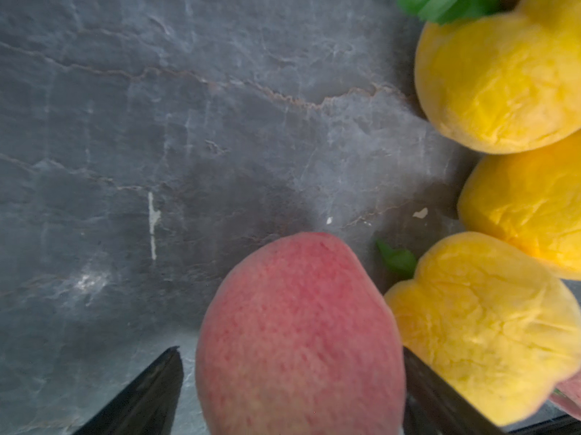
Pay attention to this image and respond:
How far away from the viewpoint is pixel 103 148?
86 mm

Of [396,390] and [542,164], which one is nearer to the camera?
[396,390]

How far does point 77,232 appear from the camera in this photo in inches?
3.42

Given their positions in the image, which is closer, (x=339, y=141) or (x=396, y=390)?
(x=396, y=390)

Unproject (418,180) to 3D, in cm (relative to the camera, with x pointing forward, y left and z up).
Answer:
(14.5, -7.5, 2.0)

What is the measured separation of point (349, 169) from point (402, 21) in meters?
0.071

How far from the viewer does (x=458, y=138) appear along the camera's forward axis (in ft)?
0.362

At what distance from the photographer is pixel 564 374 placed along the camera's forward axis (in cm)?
9.2

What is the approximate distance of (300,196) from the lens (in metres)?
0.118

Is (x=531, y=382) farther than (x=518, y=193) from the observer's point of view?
No

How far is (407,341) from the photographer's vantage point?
110 millimetres

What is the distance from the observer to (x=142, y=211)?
0.307 ft

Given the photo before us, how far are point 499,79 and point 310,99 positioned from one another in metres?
0.067

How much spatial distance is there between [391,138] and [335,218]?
5.0 centimetres

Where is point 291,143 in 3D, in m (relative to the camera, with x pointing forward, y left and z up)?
(0.111, 0.000, 0.032)

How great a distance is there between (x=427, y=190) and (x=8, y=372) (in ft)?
0.685

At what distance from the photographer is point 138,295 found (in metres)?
0.099

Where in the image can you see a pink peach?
(297, 323)
